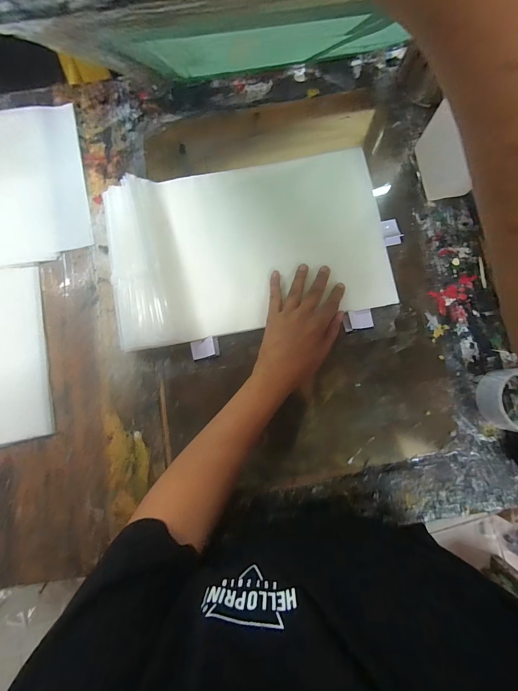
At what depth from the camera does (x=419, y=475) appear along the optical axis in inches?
16.10

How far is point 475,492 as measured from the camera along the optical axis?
1.325ft

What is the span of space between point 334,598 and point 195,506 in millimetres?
217

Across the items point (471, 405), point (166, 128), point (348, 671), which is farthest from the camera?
point (166, 128)

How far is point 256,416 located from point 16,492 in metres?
0.354

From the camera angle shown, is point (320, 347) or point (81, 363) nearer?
point (320, 347)

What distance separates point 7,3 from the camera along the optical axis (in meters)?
0.112

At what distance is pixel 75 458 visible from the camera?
0.431 meters

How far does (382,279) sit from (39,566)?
24.20 inches

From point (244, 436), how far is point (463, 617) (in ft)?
0.999

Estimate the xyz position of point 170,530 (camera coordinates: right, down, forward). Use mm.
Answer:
(-88, 183, 304)

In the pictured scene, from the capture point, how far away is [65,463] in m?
0.430

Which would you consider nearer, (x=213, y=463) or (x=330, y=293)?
(x=213, y=463)

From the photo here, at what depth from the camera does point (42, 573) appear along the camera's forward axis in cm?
40.8

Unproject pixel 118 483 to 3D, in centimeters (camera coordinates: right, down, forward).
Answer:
(-19.4, 18.8, 42.0)

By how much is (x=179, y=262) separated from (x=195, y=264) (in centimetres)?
2.2

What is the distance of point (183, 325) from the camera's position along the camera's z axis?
0.404 meters

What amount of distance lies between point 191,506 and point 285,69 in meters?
0.648

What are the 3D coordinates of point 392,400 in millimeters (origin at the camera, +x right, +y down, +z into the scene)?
(187, 76, 419)

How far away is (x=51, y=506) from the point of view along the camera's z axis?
0.422 metres

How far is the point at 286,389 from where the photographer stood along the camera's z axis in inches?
15.13

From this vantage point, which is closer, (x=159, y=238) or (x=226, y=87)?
(x=159, y=238)

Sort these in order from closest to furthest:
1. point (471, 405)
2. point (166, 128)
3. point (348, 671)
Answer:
point (348, 671) → point (471, 405) → point (166, 128)
